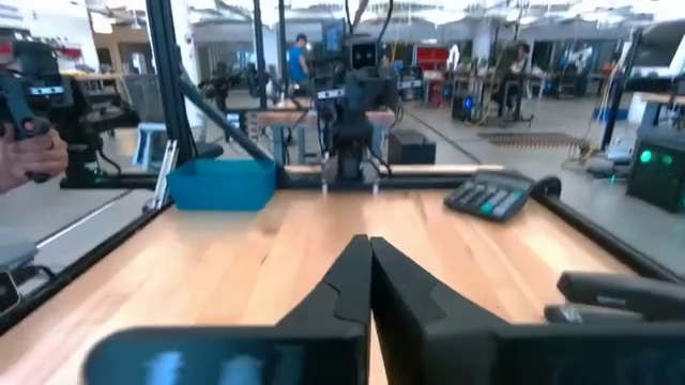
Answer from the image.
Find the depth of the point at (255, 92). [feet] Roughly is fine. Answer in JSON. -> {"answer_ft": 7}
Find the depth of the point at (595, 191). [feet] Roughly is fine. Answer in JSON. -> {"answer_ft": 10}
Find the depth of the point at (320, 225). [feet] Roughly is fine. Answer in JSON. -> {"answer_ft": 2}
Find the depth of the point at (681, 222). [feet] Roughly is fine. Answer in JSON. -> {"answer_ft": 8}
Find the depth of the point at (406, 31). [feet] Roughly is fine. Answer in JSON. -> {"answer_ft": 16}
